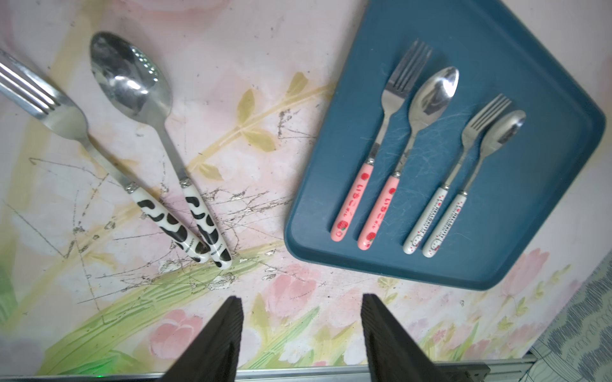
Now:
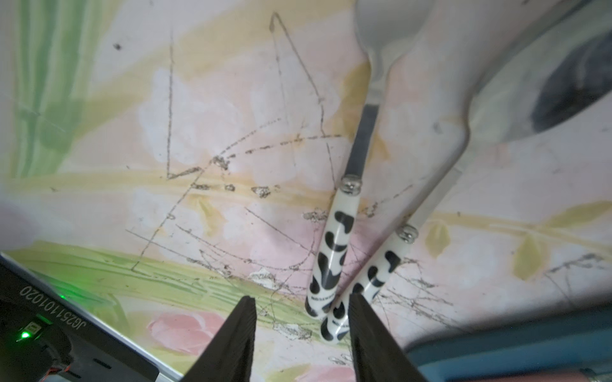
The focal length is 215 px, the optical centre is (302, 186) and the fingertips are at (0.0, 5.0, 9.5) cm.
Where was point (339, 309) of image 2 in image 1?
[206, 245]
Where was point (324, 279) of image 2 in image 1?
[177, 238]
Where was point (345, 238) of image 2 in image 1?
[155, 211]
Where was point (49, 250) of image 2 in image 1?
[55, 351]
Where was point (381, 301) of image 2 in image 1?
[235, 222]
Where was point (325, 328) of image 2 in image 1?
[217, 262]
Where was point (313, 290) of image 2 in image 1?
[182, 248]
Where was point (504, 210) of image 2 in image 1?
[215, 134]
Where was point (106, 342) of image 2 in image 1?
out of view
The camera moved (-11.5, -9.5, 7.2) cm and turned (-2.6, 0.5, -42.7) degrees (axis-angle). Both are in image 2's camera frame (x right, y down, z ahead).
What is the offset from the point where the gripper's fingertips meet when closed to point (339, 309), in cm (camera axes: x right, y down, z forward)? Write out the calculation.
Match in image 1: (206, 245)
Lens distortion: small
Corrected for the turn = (206, 245) rotated by (2.6, -0.5, 42.7) degrees = (193, 155)
Parallax in y = 155 − 309 = -154 px
Pixels from centre = 155 − 186 = -31 px
Depth = (focal length × move down − pixels from centre × move ahead) ÷ parallax = (215 × (-9.5) − (-31) × 7.2) ÷ (-154) = (-2042.5 − (-223.2)) ÷ (-154) = -1819.3 ÷ (-154) = 11.8 cm
Right of the camera ≈ 2.0 cm
Down from the camera ≈ 6.3 cm
From the fingertips = (right, down, depth) − fingertips = (2.0, 6.3, 11.8) − (0.0, 5.0, 9.5) = (2.0, 1.3, 2.3) cm
Would the fingertips close on that exact spot? no
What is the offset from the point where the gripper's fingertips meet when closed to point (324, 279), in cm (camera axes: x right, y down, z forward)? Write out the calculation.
Match in image 1: (177, 238)
Lens distortion: small
Corrected for the turn = (177, 238) rotated by (2.6, -0.5, 42.7) degrees = (176, 130)
Parallax in y = 130 − 279 = -149 px
Pixels from centre = 130 − 186 = -56 px
Depth = (focal length × move down − pixels from centre × move ahead) ÷ parallax = (215 × (-9.5) − (-56) × 7.2) ÷ (-149) = (-2042.5 − (-403.2)) ÷ (-149) = -1639.3 ÷ (-149) = 11.0 cm
Right of the camera ≈ 1.1 cm
Down from the camera ≈ 4.4 cm
From the fingertips = (right, down, depth) − fingertips = (1.1, 4.4, 11.0) − (0.0, 5.0, 9.5) = (1.1, -0.6, 1.5) cm
Would the fingertips close on that exact spot? no
